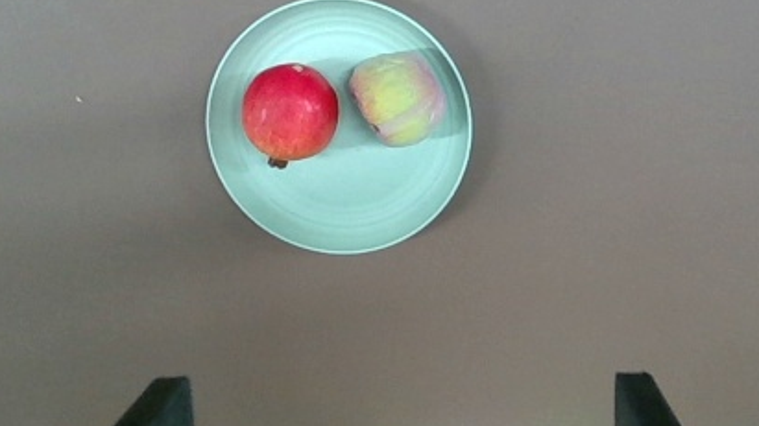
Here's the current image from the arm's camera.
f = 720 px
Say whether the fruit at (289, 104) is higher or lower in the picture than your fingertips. In the picture, the fruit at (289, 104) appears higher than the fingertips.
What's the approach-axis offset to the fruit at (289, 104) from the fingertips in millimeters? The fruit at (289, 104) is 395 millimeters ahead.
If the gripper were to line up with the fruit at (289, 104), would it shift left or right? Pretty sure it's left.
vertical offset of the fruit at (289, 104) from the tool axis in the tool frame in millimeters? Around 32 millimeters up, I think.
